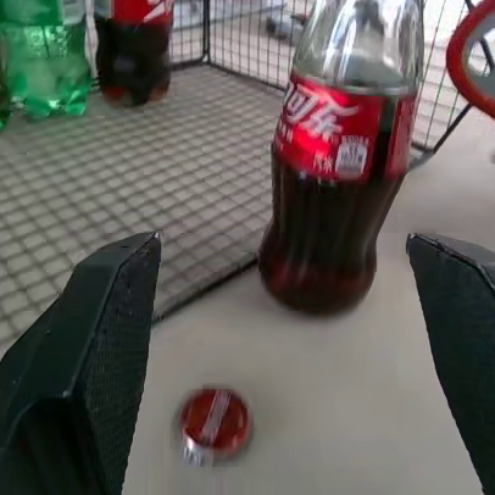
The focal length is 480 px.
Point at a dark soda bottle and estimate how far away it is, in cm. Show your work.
Location: (340, 146)
Edge pixels: (284, 104), (412, 124)
Span in pixels = sqrt((412 - 284)^2 + (124 - 104)^2) = 130 px
Physical span: about 5.0 cm
Depth = focal length * physical span / span in pixels = 480 * 5.0 / 130 = 18.5 cm
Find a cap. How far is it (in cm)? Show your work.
Location: (215, 420)
Edge pixels: (215, 387), (215, 462)
Span in pixels = 462 - 387 = 75 px
Physical span: about 2.8 cm
Depth = focal length * physical span / span in pixels = 480 * 2.8 / 75 = 17.9 cm
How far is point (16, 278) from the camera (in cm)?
23.0
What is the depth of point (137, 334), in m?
0.084
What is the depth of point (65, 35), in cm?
35.1
